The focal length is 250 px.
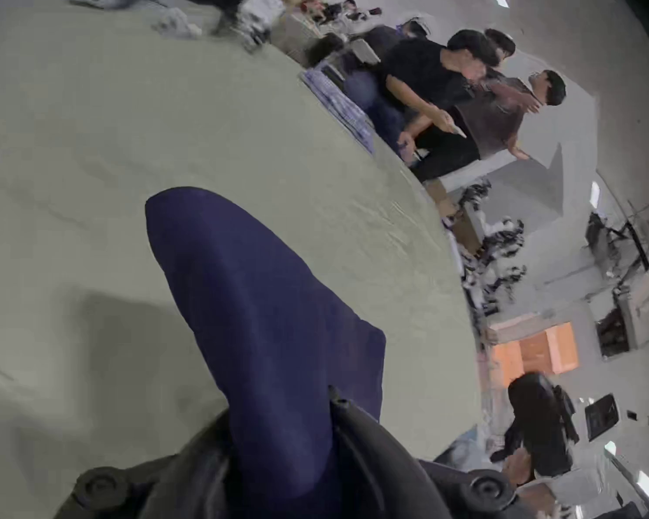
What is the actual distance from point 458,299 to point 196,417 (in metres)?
1.095

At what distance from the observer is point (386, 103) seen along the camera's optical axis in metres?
1.180

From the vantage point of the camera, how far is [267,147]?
1.279 ft

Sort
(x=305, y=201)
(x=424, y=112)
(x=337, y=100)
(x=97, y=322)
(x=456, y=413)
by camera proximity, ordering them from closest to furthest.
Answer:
(x=97, y=322), (x=305, y=201), (x=456, y=413), (x=337, y=100), (x=424, y=112)

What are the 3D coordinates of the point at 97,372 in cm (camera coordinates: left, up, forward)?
(16.6, -7.9, 11.6)

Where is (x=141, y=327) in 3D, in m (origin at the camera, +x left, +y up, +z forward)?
(0.147, -0.052, 0.158)

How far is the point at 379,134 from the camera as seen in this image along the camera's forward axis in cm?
126.2

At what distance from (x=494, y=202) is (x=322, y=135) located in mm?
5230

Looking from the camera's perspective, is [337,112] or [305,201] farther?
[337,112]

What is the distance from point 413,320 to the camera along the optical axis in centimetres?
54.4

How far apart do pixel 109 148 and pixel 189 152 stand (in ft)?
0.335

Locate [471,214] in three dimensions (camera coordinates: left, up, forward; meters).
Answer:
(-2.553, 0.826, 3.839)

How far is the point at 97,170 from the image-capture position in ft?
0.547

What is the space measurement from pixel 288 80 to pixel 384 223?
51.2 centimetres

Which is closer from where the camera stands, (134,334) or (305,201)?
(134,334)

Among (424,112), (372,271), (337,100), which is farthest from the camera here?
(424,112)

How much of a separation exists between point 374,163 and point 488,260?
3.275 meters

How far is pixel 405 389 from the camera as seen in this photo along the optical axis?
41.7 centimetres

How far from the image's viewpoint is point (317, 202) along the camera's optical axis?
42.7 cm

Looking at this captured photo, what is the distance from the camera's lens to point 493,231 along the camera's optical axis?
2.418 m

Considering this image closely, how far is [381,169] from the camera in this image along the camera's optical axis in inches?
33.09

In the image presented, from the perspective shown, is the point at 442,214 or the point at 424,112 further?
the point at 442,214
